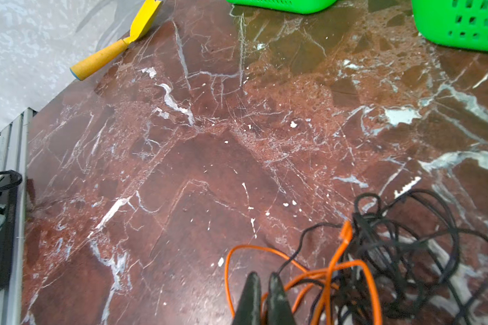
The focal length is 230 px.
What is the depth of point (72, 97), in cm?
43.5
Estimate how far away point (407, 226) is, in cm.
13.0
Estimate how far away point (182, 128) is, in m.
0.256
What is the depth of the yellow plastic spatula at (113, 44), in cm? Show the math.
Actual size ≈ 19.6 cm
Edges: (77, 78), (161, 2)
Apparent size = √((161 − 77)² + (78 − 2)²) = 113 px
Distance = focal length × actual size ÷ apparent size = 230 × 19.6 ÷ 113 = 39.9 cm
